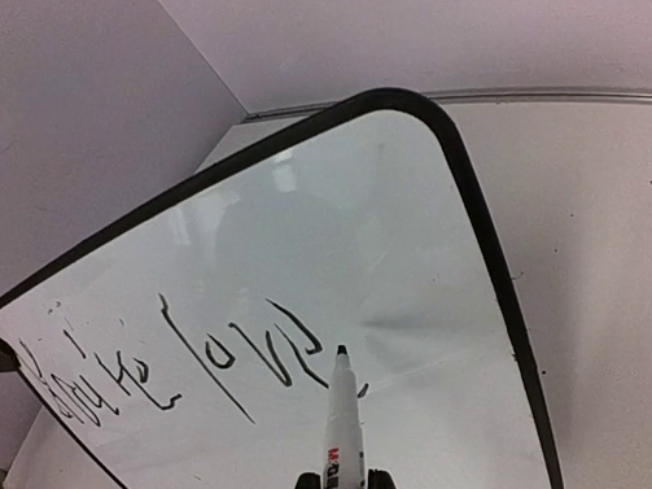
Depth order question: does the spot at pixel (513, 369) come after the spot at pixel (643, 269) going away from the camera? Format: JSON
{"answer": false}
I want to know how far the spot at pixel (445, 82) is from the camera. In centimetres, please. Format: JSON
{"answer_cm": 50.4}
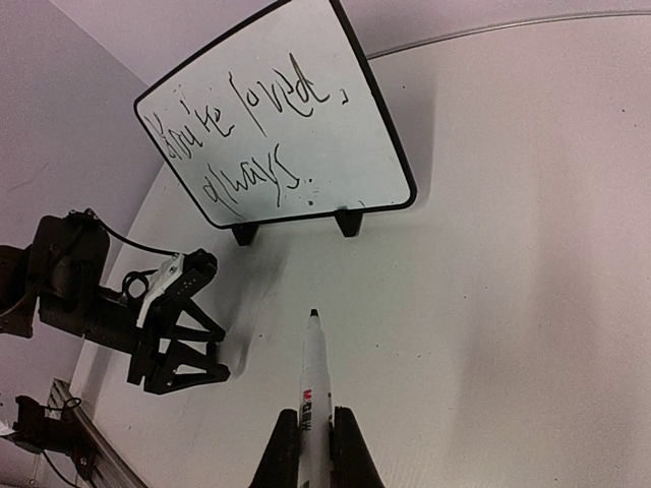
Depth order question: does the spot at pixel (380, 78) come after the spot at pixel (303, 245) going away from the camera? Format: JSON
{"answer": true}
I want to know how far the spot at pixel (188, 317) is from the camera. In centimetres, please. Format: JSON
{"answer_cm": 43.6}
